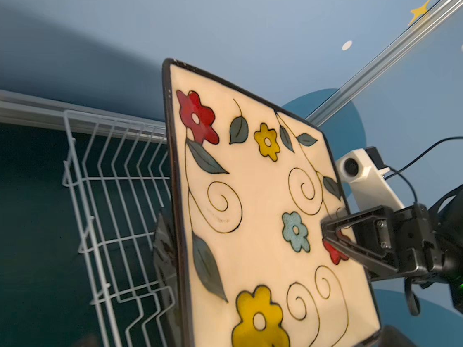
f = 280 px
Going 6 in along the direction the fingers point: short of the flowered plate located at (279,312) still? Nope.
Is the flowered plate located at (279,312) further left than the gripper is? Nope.
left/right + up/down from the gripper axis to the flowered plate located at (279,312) Right: 1.3 in, then down: 3.0 in.
